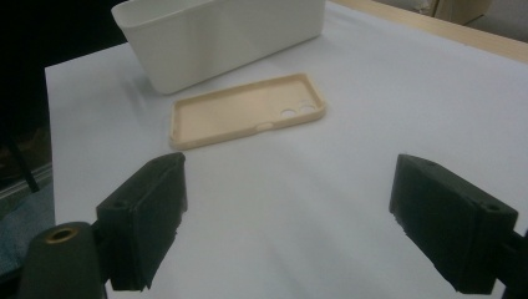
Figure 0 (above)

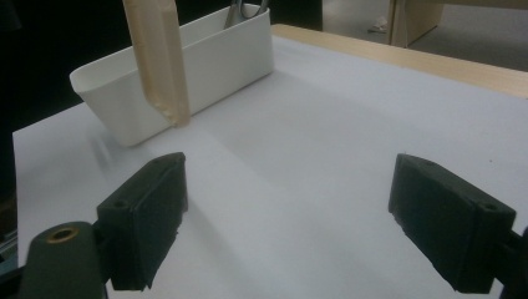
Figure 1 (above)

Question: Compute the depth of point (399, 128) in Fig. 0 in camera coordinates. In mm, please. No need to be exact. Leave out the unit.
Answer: 261

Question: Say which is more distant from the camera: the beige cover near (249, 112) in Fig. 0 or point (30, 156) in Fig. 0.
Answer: point (30, 156) in Fig. 0

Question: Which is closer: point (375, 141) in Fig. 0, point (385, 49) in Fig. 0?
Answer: point (375, 141) in Fig. 0

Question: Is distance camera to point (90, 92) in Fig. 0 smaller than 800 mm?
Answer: Yes.

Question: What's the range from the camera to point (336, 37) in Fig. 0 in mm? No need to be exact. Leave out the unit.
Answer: 404

